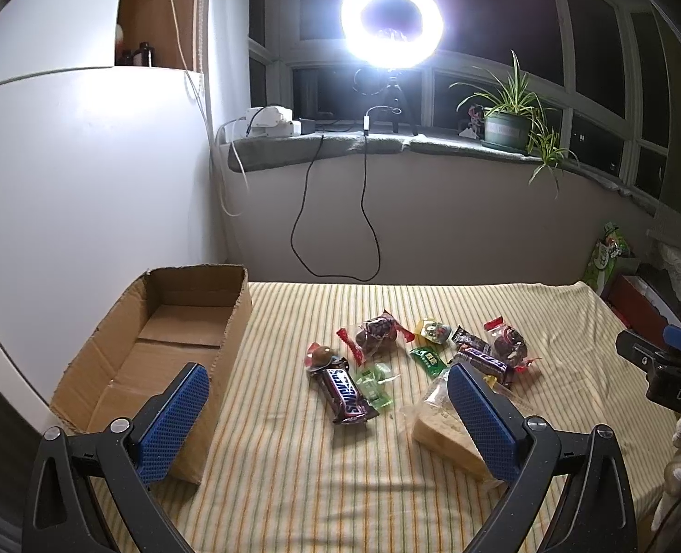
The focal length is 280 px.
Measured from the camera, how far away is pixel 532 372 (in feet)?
0.87

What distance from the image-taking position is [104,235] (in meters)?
0.31

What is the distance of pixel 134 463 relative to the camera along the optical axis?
0.159 ft

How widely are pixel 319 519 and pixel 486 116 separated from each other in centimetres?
89.1

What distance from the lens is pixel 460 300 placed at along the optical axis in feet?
1.28

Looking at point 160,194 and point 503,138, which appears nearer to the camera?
point 160,194

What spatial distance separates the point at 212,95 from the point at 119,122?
331 millimetres

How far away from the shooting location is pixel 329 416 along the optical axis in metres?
0.24

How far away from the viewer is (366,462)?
0.20m

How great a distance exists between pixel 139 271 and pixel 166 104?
0.33 m

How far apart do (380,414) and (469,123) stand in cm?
134.2

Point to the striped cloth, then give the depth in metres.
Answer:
[334,496], 0.173 metres

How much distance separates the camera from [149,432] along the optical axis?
0.06 metres

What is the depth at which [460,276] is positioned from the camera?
760 mm

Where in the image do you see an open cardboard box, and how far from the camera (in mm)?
(158, 344), 297 mm

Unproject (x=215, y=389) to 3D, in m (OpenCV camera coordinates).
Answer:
(-0.108, 0.098, 0.216)

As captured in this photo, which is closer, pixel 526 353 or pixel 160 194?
pixel 526 353

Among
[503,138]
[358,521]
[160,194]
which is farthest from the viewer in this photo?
[503,138]

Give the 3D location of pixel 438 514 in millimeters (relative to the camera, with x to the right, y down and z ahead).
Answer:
(79, 185, 153)
